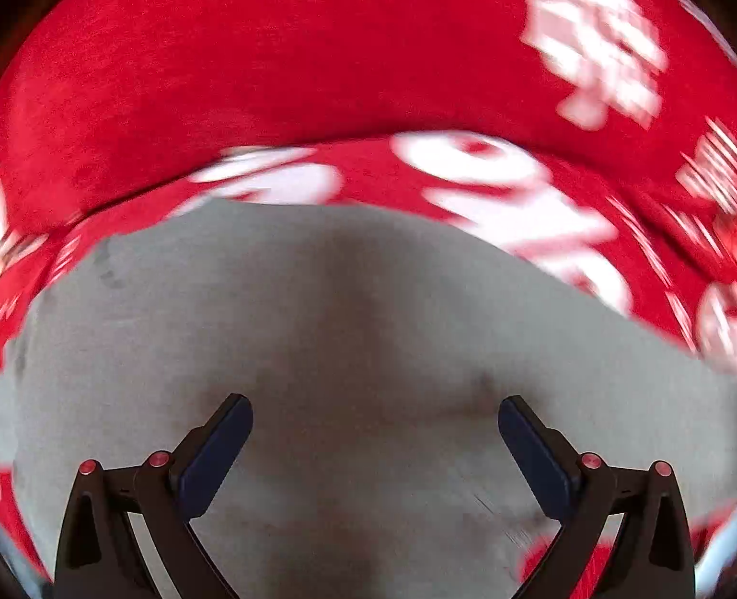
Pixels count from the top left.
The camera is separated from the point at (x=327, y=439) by 11.3 cm.
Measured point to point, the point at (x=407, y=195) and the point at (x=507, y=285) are 9.6 cm apart.
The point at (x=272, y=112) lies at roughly 18.4 cm from the camera.
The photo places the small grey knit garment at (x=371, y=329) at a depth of 13.6 cm.
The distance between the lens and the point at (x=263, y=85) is 15.9 cm.
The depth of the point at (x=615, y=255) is 18.2 cm.
